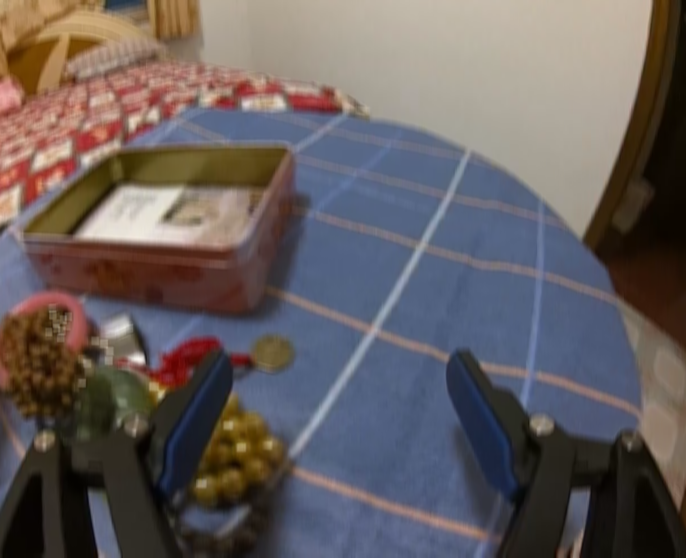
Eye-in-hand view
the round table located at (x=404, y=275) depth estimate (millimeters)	232
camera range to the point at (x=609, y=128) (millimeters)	838
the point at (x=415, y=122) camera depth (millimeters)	1483
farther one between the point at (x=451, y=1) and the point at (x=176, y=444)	point at (x=451, y=1)
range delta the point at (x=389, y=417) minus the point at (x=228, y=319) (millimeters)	-43
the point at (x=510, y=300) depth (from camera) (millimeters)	209
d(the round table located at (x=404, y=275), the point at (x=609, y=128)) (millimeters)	1175
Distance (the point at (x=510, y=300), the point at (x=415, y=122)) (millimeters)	1494
